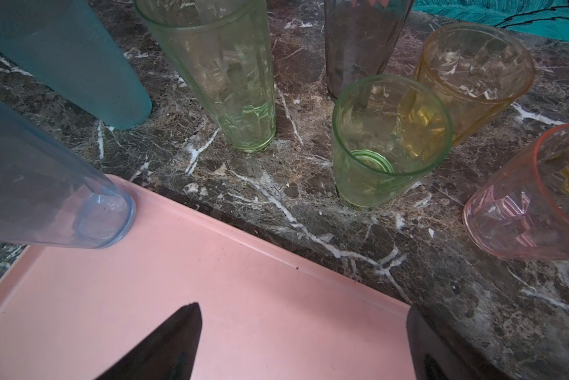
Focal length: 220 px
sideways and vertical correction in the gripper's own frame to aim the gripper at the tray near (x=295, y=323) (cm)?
You'd move 0.4 centimeters left and 9.3 centimeters down.
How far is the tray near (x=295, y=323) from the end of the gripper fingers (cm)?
roughly 11.1 centimeters
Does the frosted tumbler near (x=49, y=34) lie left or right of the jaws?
Left, I think.
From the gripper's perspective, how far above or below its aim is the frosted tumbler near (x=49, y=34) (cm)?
Should be 11.4 centimeters up.
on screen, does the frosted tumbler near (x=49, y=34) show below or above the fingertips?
The frosted tumbler near (x=49, y=34) appears above the fingertips in the shot.
